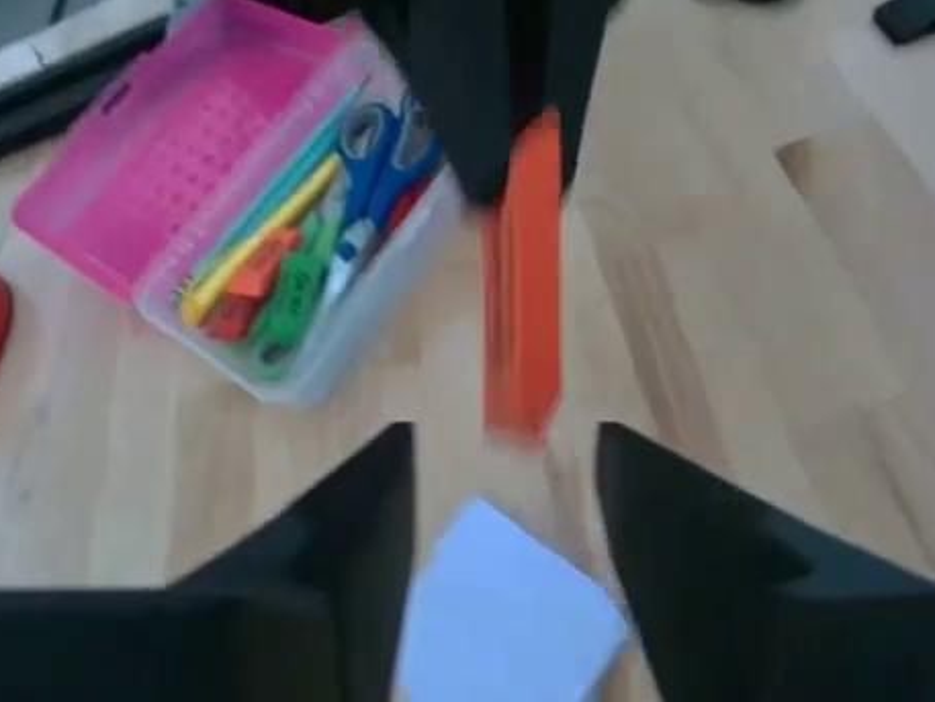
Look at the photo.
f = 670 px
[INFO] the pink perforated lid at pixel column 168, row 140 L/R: Left
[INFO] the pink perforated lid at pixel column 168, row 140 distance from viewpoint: 0.452m
